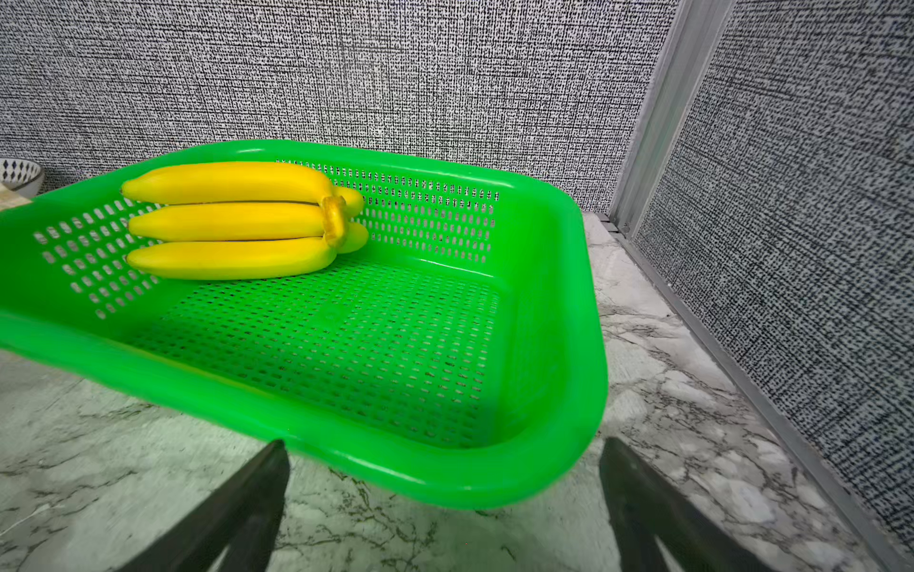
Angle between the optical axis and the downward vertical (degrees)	53
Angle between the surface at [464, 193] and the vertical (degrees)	1
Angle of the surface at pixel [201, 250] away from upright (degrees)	50
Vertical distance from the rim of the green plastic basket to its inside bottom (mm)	100
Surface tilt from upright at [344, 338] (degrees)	89
